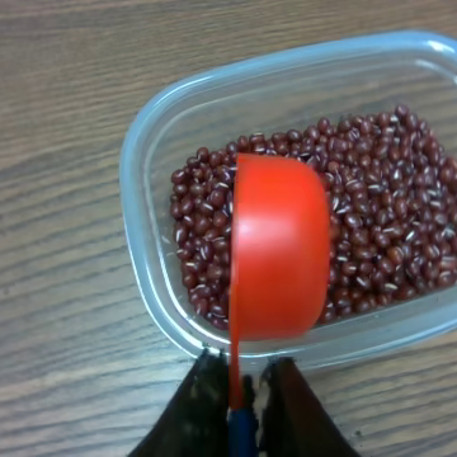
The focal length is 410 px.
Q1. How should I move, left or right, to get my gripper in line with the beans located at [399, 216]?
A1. right

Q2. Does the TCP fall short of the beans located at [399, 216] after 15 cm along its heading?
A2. no

